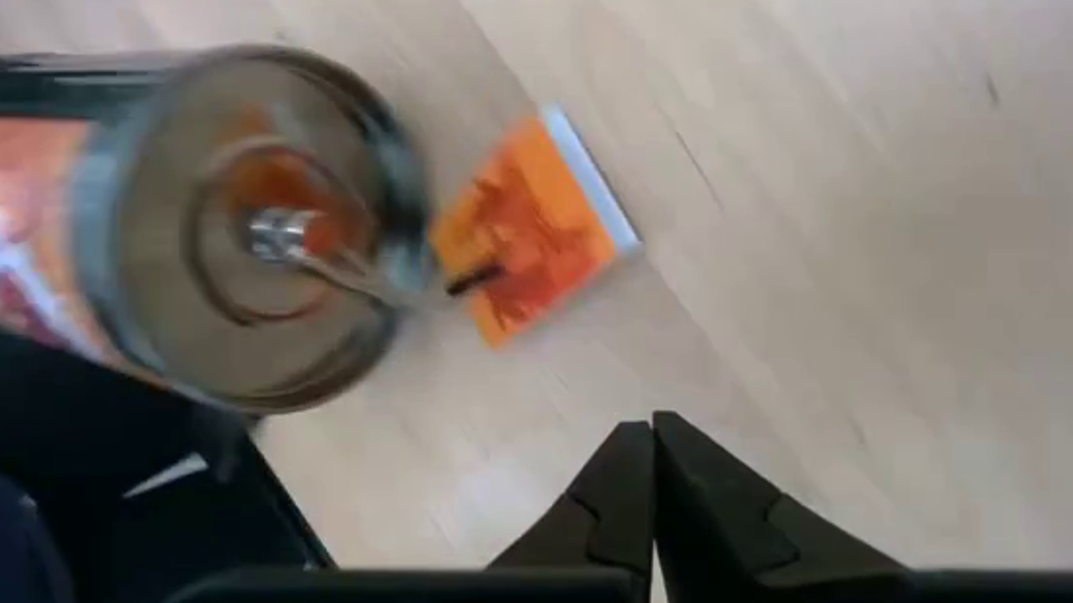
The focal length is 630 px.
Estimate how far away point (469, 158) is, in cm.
15.4
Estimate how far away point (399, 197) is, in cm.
16.1
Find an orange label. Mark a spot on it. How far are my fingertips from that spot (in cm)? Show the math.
Where the fingertips would meet: at (644, 440), depth ≈ 10.9 cm
Orange label: at (20, 152), depth ≈ 11.9 cm
Ahead = object depth - fingertip depth = 11.9 - 10.9 = 1.0 cm
Right of the fingertips ≈ -11.7 cm
Down from the fingertips ≈ -5.3 cm
Distance = sqrt(ahead^2 + right^2 + down^2) = sqrt(1.0^2 + (-11.7)^2 + (-5.3)^2) = 12.9 cm
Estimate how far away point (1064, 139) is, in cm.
9.7
